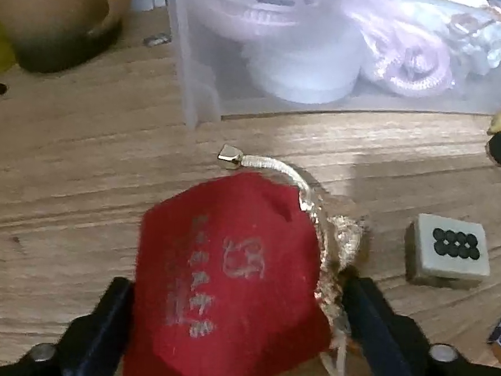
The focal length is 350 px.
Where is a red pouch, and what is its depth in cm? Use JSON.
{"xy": [227, 280], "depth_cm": 9.4}
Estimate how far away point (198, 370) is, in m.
0.08
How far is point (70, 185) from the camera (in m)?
0.15
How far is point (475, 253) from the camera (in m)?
0.11
